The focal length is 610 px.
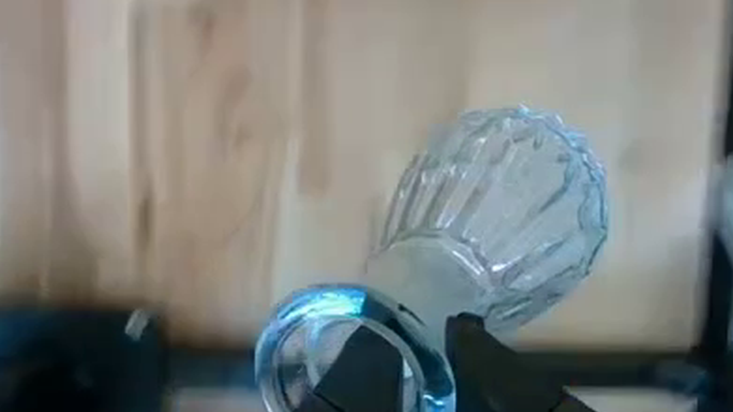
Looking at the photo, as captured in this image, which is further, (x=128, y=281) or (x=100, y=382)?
(x=128, y=281)

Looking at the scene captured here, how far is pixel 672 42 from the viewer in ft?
1.08

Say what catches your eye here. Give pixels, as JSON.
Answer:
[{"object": "clear ribbed vase", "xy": [505, 221]}]

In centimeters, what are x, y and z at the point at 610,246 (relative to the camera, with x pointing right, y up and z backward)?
(13.5, -2.3, -33.4)

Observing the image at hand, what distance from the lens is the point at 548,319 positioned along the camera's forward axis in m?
0.33

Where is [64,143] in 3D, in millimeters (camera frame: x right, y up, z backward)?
(-156, 32, -316)

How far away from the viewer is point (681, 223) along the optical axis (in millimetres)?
336

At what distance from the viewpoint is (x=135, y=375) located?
0.989 ft

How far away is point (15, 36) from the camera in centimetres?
31.1

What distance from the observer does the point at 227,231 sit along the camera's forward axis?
0.32 m

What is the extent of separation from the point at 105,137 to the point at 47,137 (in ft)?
0.10

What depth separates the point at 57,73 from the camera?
313 mm

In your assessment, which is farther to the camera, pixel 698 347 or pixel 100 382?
pixel 698 347

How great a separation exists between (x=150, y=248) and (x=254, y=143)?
0.08 metres

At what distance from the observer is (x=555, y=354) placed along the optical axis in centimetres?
33.3

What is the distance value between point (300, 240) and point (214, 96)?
0.09 meters

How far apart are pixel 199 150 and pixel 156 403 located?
5.18 inches
